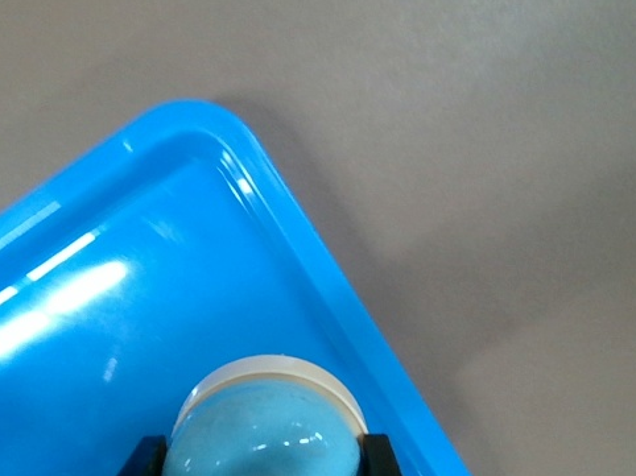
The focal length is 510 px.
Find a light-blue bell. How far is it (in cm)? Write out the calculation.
Pixel: (264, 468)
Edges: (162, 470), (359, 470)
Size in pixels = 359 − 162 = 197 px
Physical size ≈ 5.2 cm
Depth = focal length × physical size ÷ size in pixels = 510 × 5.2 ÷ 197 = 13.5 cm
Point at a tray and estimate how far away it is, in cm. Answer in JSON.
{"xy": [71, 350], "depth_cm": 26.9}
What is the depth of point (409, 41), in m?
0.24
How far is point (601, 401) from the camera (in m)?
0.27
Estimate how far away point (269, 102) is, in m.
0.25
